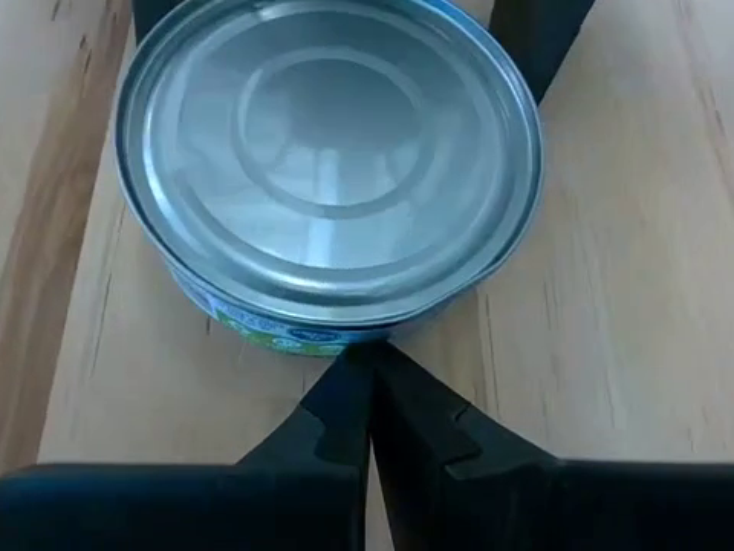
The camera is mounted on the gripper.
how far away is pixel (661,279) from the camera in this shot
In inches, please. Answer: 5.7 in.
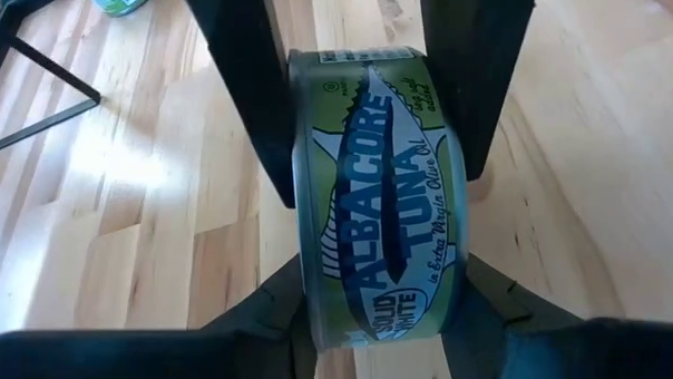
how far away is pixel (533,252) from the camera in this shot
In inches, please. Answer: 5.3 in.
